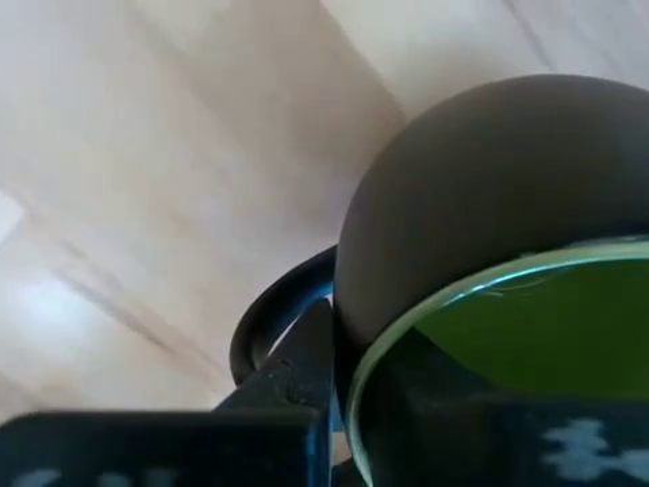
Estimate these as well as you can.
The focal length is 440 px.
What depth does the camera see the green-lined mug near <529, 292> at (centimetres)? Format: JSON
Answer:
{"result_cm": 13.8}
how far away is point <235, 146> from the camera in this shot
(Unit: centimetres) Format: JSON
Answer:
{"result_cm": 16.9}
What's the as-the-crow-flies distance from the green-lined mug near <529, 292> to point <235, 146> (centimetres)? Format: JSON
Answer:
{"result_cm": 11.4}
